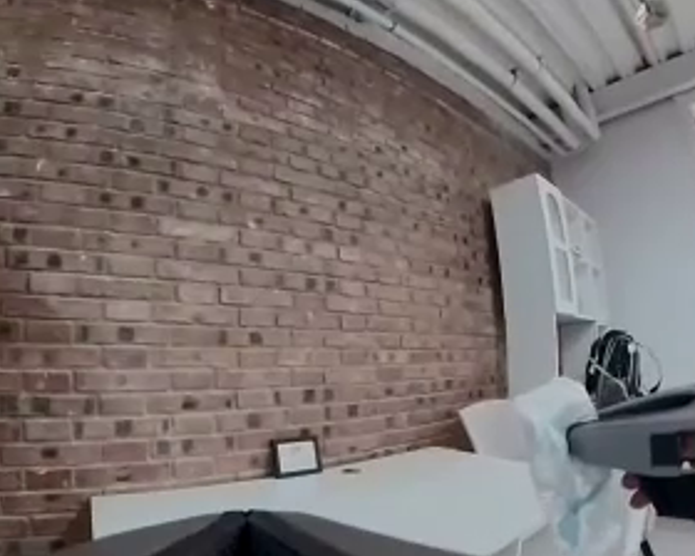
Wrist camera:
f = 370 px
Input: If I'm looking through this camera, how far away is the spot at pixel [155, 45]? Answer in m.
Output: Around 1.016 meters.
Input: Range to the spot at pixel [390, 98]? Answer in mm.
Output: It's roughly 1744 millimeters from the lens.
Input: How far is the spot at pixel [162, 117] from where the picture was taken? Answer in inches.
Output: About 38.7 inches from the camera.
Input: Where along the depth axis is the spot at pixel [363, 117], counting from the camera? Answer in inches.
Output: Close to 61.9 inches.
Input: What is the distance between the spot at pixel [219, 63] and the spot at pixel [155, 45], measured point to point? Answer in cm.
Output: Just about 22.3 centimeters.
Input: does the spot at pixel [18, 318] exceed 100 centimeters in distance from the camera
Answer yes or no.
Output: no
